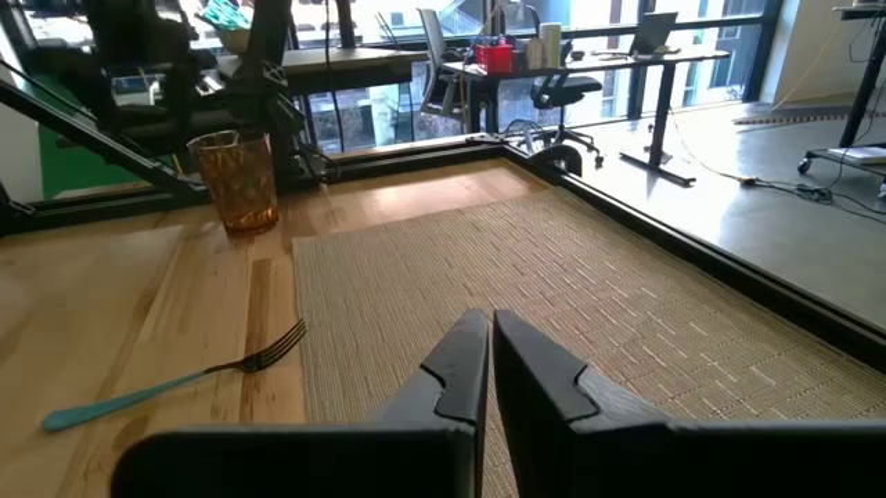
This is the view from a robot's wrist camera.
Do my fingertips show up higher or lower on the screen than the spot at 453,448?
higher
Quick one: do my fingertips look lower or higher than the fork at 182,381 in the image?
higher
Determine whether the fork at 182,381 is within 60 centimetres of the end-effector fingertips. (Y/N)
Y
